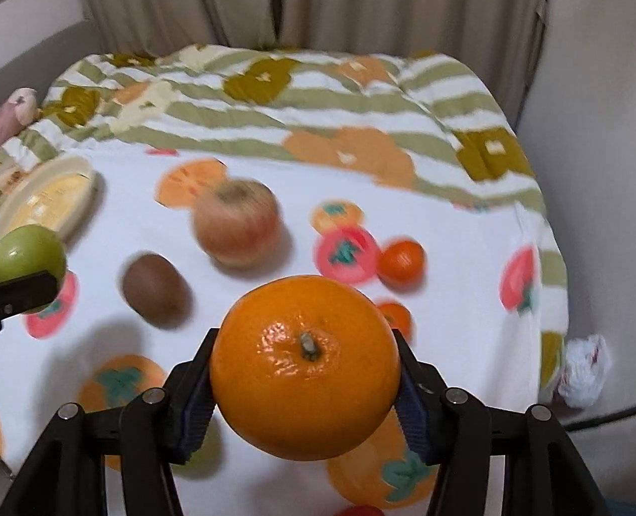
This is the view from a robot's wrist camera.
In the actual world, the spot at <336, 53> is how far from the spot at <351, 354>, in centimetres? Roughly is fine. 127cm
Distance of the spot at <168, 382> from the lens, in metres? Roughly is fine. 0.08m
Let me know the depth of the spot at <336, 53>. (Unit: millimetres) 1032mm
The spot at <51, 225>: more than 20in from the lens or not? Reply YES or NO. NO
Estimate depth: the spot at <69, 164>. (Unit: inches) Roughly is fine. 13in
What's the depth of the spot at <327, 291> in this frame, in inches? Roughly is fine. 4in
